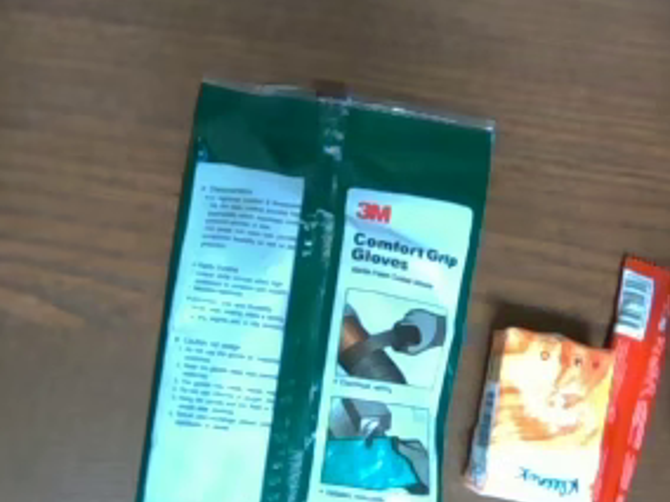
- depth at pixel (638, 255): 37.8 cm.
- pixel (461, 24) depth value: 38.9 cm.
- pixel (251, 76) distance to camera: 37.1 cm.
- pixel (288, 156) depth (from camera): 35.5 cm.
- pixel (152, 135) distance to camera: 35.9 cm.
